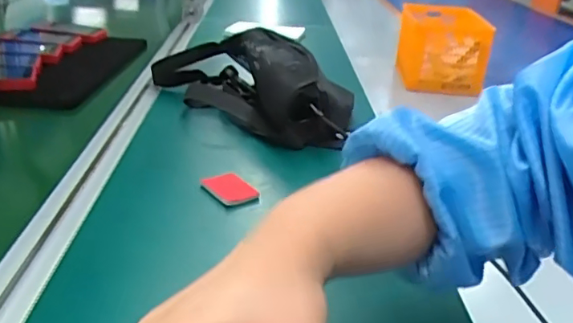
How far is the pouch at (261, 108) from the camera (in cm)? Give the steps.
Opposite edges: (154, 62), (341, 145)
True size ≈ 26.4 cm
Apparent size = √((341 − 154)² + (145 − 62)²) = 205 px
Focal length ≈ 550 px
Depth = focal length × true size / apparent size = 550 × 26.4 / 205 = 70.8 cm
